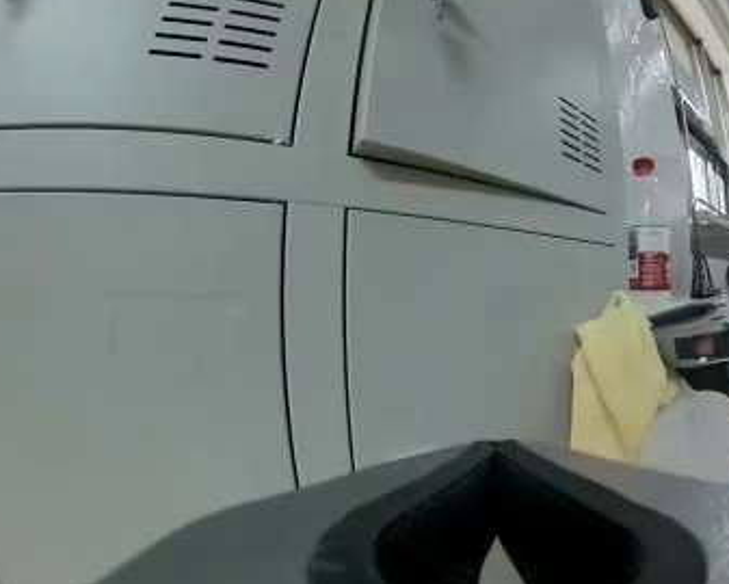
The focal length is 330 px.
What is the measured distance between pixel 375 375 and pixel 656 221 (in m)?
0.42

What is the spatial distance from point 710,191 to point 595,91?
3670mm

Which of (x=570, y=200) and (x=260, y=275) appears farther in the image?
(x=570, y=200)

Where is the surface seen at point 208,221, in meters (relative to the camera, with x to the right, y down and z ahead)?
(-0.077, -0.033, 0.163)

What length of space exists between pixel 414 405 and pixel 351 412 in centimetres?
3.8

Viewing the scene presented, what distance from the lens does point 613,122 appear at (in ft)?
0.86

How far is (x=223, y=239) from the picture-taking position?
6.50 inches

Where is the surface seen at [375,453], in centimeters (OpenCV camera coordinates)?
(0.2, 9.4, 18.7)

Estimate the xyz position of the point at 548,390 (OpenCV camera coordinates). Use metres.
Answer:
(0.143, 0.083, 0.228)

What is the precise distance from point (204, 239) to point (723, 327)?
32.3 cm

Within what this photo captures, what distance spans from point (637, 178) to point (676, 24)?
16.132ft

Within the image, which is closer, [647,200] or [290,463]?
[290,463]

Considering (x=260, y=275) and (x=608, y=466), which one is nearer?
(x=608, y=466)

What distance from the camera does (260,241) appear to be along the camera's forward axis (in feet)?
0.56

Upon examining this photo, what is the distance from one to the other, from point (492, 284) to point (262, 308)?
0.14 metres

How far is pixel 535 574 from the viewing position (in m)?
0.07

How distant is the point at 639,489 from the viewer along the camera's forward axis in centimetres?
4.9

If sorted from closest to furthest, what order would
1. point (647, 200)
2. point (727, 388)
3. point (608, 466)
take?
point (608, 466) → point (727, 388) → point (647, 200)

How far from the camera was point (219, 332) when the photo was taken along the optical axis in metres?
0.17

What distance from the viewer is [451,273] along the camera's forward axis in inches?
7.91

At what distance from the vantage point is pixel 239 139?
166 millimetres

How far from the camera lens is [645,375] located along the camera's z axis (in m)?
0.18

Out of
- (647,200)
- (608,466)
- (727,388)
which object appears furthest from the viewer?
(647,200)
